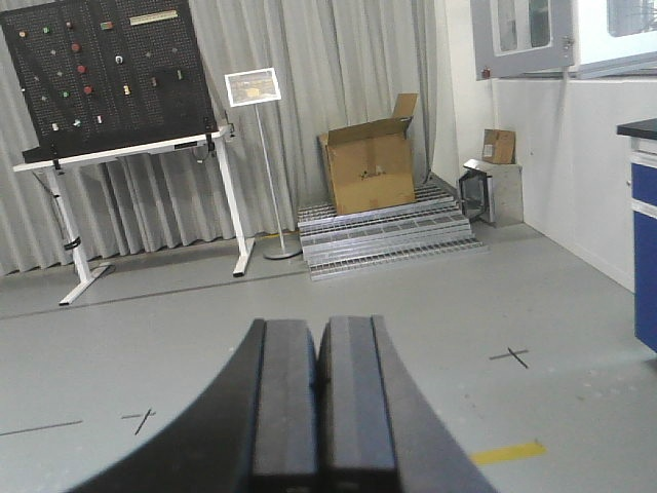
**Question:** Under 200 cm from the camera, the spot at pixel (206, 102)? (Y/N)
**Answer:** N

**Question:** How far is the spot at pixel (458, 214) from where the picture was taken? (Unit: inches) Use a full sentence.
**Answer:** Measured from the camera, the spot at pixel (458, 214) is 116.1 in away.

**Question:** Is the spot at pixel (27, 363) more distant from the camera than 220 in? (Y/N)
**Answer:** N

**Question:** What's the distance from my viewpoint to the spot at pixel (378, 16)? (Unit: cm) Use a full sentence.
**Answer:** The z-distance from the camera to the spot at pixel (378, 16) is 329.8 cm.

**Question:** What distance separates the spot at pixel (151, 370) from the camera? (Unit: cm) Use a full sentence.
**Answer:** From the viewpoint of this photo, the spot at pixel (151, 370) is 207.0 cm away.

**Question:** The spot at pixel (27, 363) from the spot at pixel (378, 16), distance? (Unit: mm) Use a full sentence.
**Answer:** The direct distance between the spot at pixel (27, 363) and the spot at pixel (378, 16) works out to 2792 mm.

